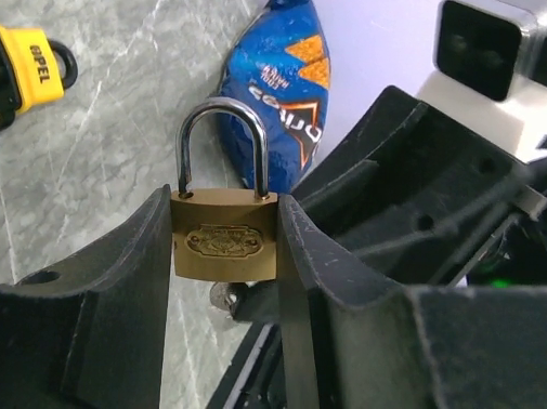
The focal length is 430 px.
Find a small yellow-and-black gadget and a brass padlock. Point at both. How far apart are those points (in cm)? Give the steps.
Small yellow-and-black gadget: at (15, 68), depth: about 23.0 cm
Brass padlock: at (224, 227), depth: about 14.2 cm
Difference across the image: about 13.8 cm
Depth difference = 23.0 - 14.2 = 8.8 cm
Distance = sqrt(difference across the image^2 + depth difference^2) = sqrt(13.8^2 + 8.8^2) = 16.4 cm
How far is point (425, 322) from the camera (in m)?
0.034
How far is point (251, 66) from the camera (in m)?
0.497
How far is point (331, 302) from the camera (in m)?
0.055
